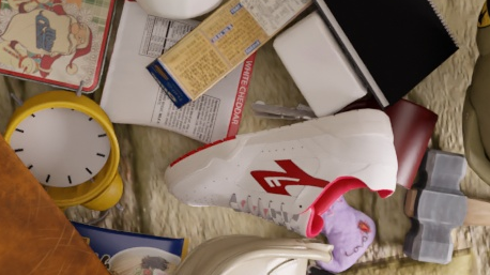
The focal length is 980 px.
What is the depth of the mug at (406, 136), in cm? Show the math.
Opposite edges: (355, 101), (414, 184)
Actual span ≈ 10.6 cm
Span in pixels = √((414 − 355)² + (184 − 101)²) = 102 px
Distance from the camera = focal length × actual span ÷ span in pixels = 980 × 10.6 ÷ 102 = 101.8 cm
